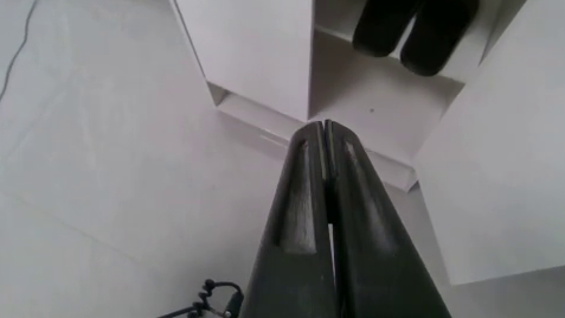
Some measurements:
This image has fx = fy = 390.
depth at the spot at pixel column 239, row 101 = 1.11 metres.
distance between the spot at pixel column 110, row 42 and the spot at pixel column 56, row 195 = 0.50 metres.
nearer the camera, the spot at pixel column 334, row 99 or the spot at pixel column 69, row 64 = The spot at pixel column 334, row 99.
